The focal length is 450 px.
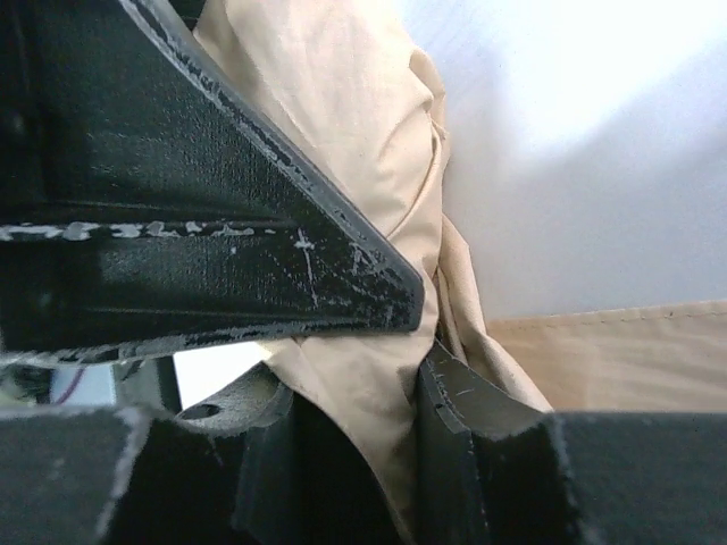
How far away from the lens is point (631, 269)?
10.7 cm

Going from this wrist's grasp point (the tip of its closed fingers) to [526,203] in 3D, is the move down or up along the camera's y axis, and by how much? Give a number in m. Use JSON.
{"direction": "up", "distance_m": 0.038}

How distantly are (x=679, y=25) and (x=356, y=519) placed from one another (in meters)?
0.139

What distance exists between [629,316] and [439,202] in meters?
0.056

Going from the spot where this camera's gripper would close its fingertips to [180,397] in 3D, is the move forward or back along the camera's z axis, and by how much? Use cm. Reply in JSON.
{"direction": "forward", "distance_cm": 16.9}

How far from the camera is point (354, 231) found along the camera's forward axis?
0.096 m

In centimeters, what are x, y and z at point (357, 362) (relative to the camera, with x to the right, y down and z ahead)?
(-0.3, 2.0, 10.5)

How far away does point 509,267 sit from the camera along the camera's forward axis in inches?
5.15

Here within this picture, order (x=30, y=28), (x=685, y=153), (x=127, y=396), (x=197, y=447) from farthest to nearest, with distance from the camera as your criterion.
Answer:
(x=127, y=396) > (x=685, y=153) > (x=30, y=28) > (x=197, y=447)

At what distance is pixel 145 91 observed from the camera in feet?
0.252

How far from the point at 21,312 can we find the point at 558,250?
4.78 inches

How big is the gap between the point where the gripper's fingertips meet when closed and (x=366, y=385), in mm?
46

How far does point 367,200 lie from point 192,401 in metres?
0.250

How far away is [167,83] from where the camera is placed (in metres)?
0.077

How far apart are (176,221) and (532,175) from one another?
0.095 meters

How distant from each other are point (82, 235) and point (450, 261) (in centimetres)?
9.6

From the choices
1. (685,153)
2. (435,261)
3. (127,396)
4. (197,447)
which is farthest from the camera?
(127,396)

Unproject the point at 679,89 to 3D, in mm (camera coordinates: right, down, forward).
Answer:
(71, -43, 100)

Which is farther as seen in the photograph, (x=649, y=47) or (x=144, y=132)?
(x=649, y=47)

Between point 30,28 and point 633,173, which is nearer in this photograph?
point 30,28

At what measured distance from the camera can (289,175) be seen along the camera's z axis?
87 mm

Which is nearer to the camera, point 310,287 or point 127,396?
point 310,287

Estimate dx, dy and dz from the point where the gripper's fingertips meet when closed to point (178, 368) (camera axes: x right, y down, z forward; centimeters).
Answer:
(-13.6, 5.0, 17.1)

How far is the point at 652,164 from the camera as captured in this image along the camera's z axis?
0.342 ft

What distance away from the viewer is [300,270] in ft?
0.302

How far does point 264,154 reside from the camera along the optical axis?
0.085 metres

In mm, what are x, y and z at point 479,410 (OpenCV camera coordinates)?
(18, 22, 73)
